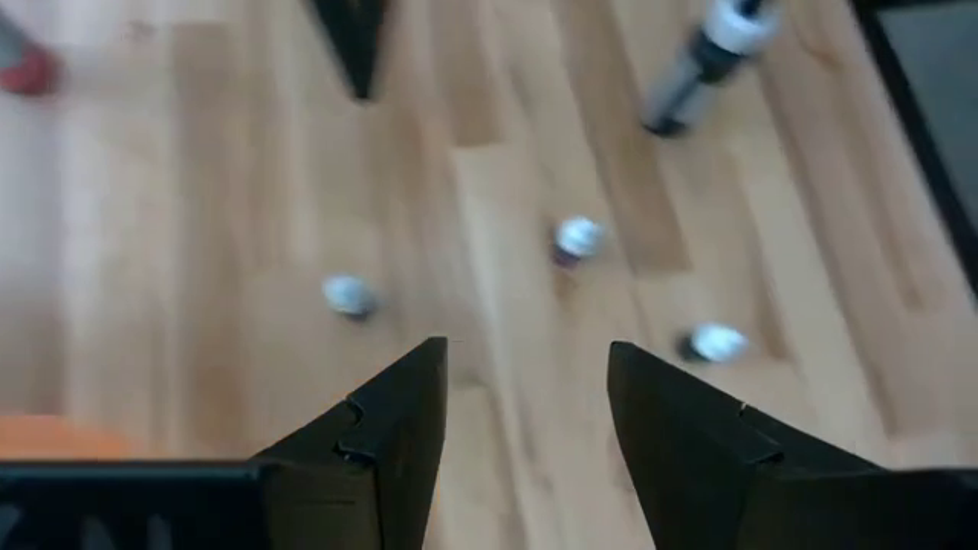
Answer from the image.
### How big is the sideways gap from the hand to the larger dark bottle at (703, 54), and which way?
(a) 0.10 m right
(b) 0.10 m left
(a) 0.10 m right

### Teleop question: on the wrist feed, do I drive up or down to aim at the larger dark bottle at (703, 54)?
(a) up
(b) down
(a) up

